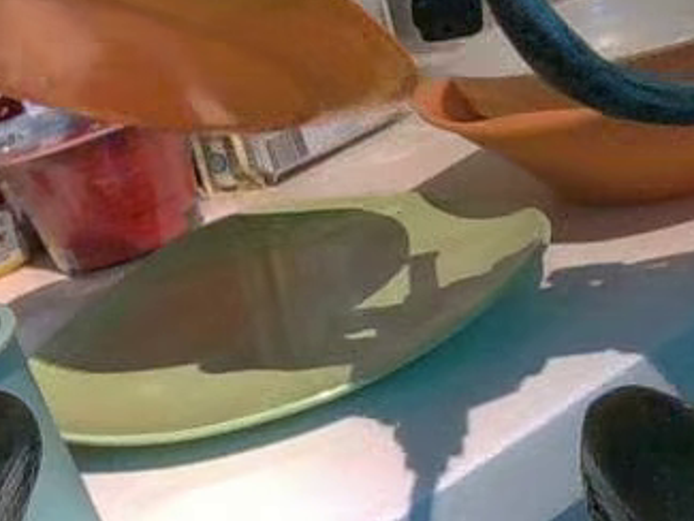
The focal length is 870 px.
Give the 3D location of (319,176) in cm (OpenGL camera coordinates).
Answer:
(-2.0, 5.4, -58.3)

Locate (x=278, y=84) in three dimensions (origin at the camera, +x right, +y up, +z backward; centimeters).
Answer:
(-2.6, 6.3, -32.2)

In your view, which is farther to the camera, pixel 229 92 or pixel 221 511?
pixel 229 92

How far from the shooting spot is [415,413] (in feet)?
0.918

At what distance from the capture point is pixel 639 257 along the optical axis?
1.124 feet

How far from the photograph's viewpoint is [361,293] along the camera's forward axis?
362 millimetres

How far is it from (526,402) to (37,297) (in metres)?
0.352

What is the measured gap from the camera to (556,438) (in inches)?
10.44

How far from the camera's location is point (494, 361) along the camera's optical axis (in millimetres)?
298

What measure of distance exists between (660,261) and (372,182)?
23.0 cm

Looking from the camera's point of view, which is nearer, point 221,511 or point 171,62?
point 221,511

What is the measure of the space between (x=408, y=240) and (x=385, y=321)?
0.069 m

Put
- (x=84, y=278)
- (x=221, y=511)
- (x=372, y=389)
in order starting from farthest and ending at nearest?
(x=84, y=278) → (x=372, y=389) → (x=221, y=511)

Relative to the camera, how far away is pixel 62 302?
0.498 metres

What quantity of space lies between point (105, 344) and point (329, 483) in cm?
17.1

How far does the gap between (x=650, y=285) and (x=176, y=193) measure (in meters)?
0.306

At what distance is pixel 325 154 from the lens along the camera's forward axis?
24.07 inches

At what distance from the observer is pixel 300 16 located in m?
0.283

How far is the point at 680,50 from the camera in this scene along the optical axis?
33.1 centimetres

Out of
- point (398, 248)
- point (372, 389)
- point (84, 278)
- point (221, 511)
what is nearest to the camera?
point (221, 511)

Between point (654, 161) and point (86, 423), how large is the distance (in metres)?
0.239

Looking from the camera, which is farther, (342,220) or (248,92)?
(342,220)

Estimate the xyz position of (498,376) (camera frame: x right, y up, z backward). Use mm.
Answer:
(49, -38, -289)
